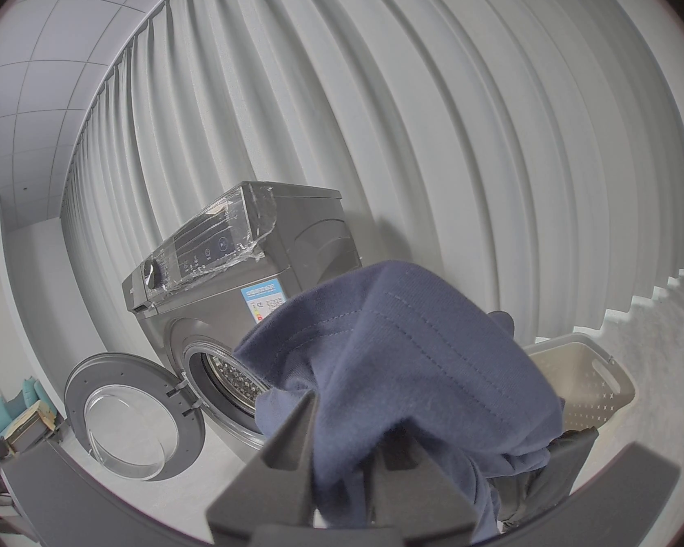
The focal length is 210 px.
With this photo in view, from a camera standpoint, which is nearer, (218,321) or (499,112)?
(218,321)

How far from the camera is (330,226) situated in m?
0.459

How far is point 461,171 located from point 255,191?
0.643 m

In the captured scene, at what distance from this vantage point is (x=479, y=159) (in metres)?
0.608

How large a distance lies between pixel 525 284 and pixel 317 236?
777 mm

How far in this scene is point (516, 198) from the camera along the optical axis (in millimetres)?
566

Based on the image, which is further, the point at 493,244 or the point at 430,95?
the point at 493,244

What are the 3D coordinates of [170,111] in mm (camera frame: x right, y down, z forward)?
(-911, -877, 757)

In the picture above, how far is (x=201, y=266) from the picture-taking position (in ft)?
0.908

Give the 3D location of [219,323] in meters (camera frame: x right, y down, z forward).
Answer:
(-0.209, 0.084, 0.323)

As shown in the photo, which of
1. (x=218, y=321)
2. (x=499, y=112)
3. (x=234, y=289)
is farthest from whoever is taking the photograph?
(x=499, y=112)

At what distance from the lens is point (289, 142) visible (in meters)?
0.735

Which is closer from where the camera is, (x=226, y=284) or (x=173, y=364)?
(x=226, y=284)

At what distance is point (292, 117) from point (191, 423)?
1.080 m

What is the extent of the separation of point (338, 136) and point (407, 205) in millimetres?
361

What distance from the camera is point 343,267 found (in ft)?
1.550

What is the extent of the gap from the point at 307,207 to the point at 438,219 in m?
0.549

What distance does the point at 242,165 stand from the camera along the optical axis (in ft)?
2.621

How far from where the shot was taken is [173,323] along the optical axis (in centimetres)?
38.9

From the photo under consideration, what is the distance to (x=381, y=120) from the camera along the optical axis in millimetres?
607

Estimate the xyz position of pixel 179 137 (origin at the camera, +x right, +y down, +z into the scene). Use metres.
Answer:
(-0.829, -0.705, 0.798)

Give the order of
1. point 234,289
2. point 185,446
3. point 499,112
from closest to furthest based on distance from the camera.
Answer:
1. point 234,289
2. point 185,446
3. point 499,112

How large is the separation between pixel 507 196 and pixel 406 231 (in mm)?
380
